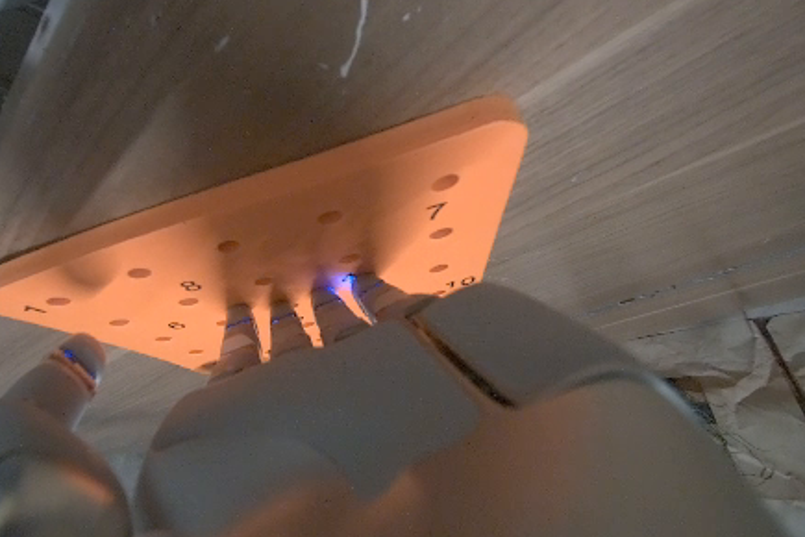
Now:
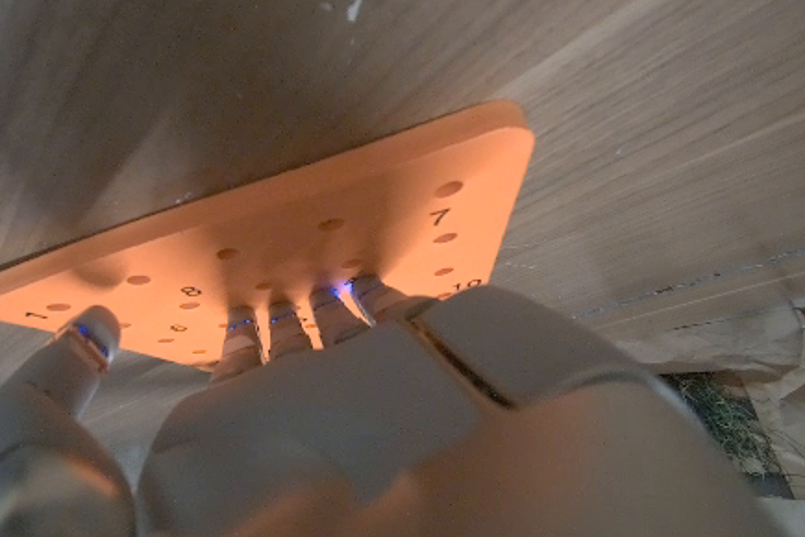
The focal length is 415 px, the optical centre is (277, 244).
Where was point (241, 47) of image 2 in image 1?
[255, 85]
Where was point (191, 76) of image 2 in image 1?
[209, 109]
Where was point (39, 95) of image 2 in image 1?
[71, 123]
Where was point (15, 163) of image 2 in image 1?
[42, 182]
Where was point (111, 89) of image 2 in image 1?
[137, 119]
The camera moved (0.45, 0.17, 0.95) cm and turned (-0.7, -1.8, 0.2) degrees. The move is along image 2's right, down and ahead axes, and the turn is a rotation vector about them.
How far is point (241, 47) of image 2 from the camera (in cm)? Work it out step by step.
Same point in image 1: (255, 85)
Lens distortion: small, but non-square pixels can throw off triangulation
Depth by eye ≈ 7.4 cm
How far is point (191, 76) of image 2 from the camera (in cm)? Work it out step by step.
Same point in image 1: (209, 109)
Lens distortion: small, but non-square pixels can throw off triangulation
Depth by eye ≈ 7.8 cm
